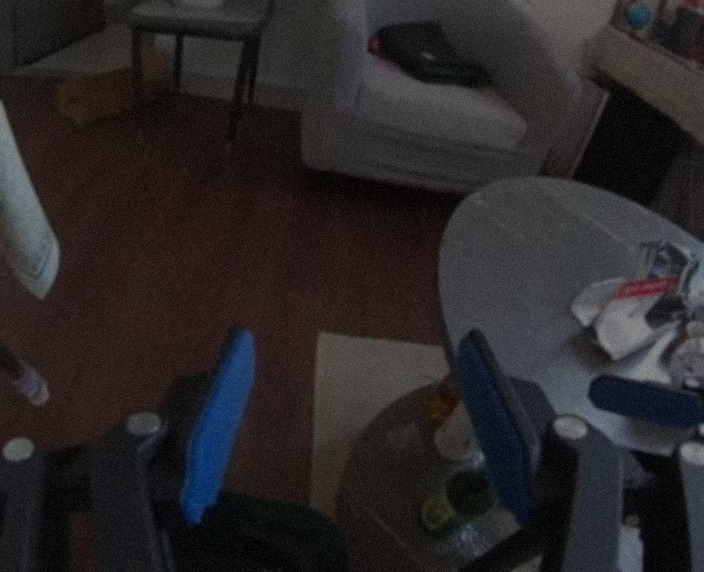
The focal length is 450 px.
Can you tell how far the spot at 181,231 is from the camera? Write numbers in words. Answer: One hundred five centimetres
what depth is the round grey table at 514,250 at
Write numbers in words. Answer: Thirty-six centimetres
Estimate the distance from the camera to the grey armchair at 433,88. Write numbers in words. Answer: One hundred thirteen centimetres
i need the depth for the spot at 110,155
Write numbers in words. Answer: One hundred twenty-one centimetres
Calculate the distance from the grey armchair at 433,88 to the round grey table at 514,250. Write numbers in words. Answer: Ninety-three centimetres
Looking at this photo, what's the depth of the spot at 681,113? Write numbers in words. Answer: One hundred three centimetres
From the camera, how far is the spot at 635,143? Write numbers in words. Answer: One hundred forty-five centimetres
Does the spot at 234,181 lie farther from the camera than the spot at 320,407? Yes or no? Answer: Yes
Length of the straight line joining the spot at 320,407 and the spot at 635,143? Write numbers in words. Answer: One hundred fifty-three centimetres
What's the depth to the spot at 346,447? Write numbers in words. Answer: Seventy-five centimetres
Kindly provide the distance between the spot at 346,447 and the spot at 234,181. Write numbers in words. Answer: Eighty-three centimetres
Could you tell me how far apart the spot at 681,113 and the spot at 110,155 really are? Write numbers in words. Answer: One hundred seventy-six centimetres
